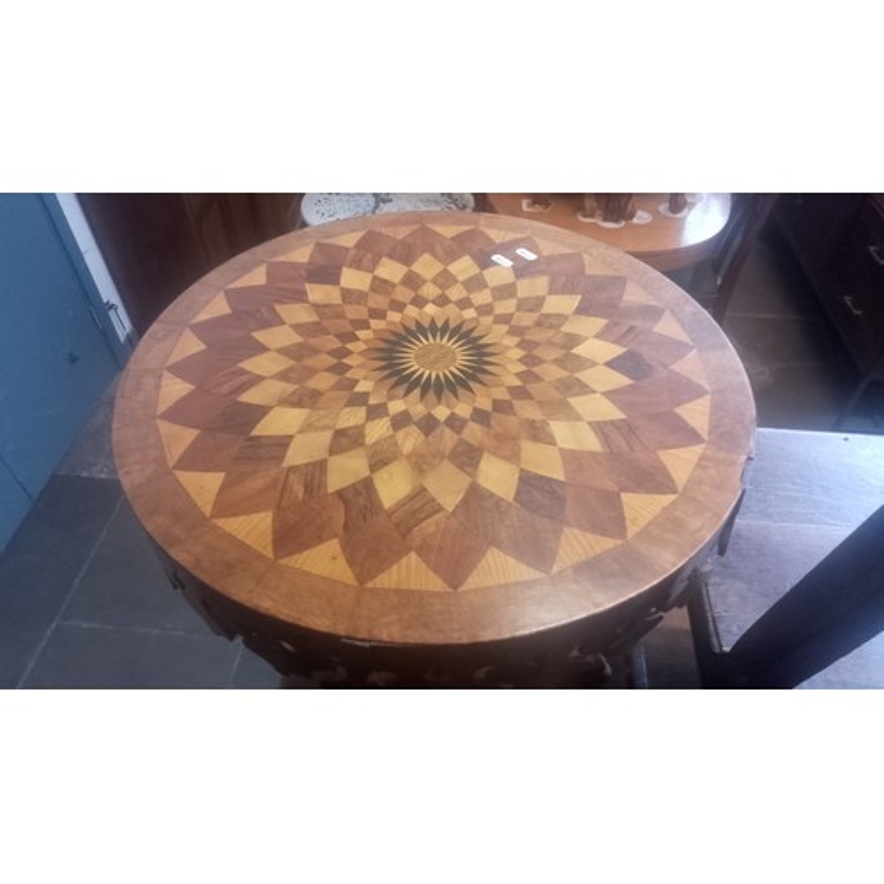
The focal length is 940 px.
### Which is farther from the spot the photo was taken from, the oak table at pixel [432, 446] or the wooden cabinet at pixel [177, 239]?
wooden cabinet

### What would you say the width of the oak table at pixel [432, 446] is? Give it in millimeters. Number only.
672

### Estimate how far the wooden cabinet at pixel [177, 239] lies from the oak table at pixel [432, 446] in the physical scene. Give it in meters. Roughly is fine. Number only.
0.96

